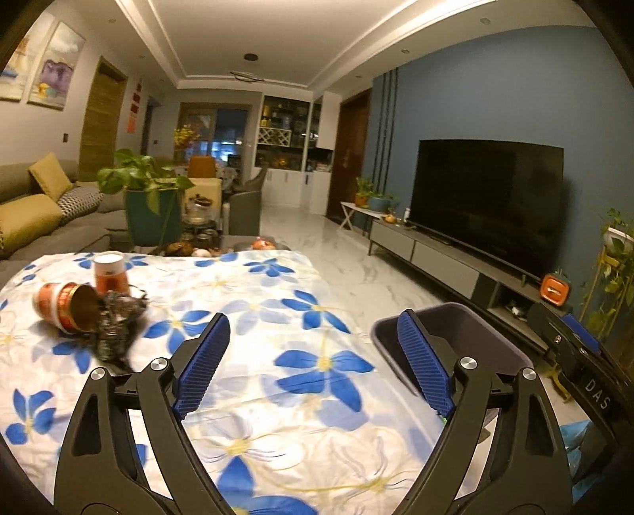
Distance, the crumpled dark wrapper at (117, 327) to the point at (133, 250)? [centimetres] -> 42.1 cm
i need the depth for the crumpled dark wrapper at (117, 327)
[centimetres] -> 19.4 cm
What's the camera's distance to the point at (133, 250)? [centimetres] -> 51.0 cm
